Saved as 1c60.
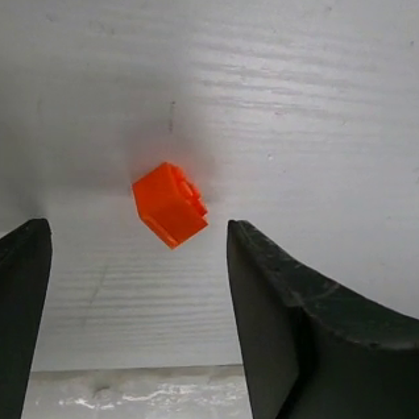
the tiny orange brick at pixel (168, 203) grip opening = 2 centimetres
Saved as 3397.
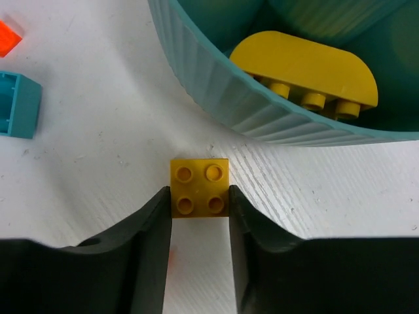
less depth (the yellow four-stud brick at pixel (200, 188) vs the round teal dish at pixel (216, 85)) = the round teal dish
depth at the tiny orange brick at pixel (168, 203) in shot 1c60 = 14 centimetres
